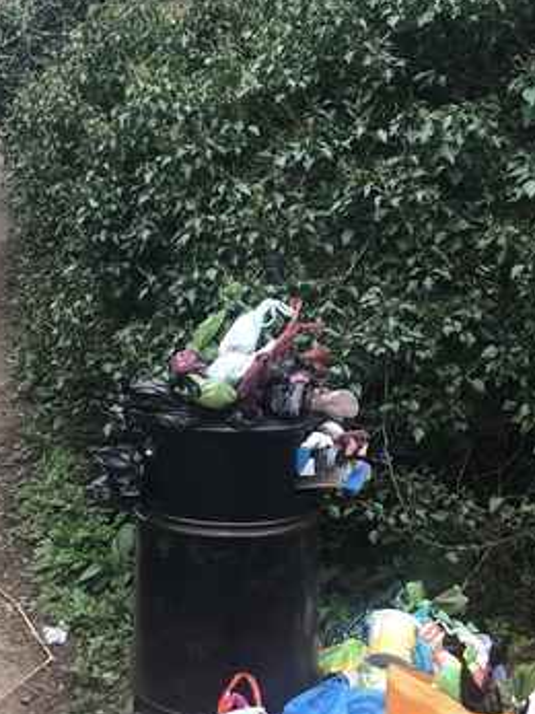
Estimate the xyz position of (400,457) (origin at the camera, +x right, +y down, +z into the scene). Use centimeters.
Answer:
(54, 42, 501)

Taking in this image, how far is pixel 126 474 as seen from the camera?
3.60m

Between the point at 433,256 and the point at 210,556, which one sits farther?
the point at 433,256

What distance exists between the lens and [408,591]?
431 centimetres

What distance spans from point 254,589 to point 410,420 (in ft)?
4.77

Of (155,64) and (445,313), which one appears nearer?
(445,313)

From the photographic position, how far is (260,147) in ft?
17.6

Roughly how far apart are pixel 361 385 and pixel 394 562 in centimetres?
76

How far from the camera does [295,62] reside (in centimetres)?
527

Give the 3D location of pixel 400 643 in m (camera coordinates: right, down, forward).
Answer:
(0.43, 0.93, 3.94)

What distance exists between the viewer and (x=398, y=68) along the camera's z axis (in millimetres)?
5016

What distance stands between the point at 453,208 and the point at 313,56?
3.18 feet

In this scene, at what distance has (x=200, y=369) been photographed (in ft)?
11.8

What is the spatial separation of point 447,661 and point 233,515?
88cm

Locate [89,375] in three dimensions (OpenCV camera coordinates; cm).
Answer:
(-96, 10, 647)

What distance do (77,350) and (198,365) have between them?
3008mm

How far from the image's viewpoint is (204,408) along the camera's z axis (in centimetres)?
350

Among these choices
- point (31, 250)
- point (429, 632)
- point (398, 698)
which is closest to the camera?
point (398, 698)

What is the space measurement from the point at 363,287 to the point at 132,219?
4.57ft

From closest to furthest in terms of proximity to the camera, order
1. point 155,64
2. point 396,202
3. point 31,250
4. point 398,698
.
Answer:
point 398,698, point 396,202, point 155,64, point 31,250

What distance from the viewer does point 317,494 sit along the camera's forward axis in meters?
3.68

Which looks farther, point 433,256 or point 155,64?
point 155,64

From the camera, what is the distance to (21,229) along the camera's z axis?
10.8 metres
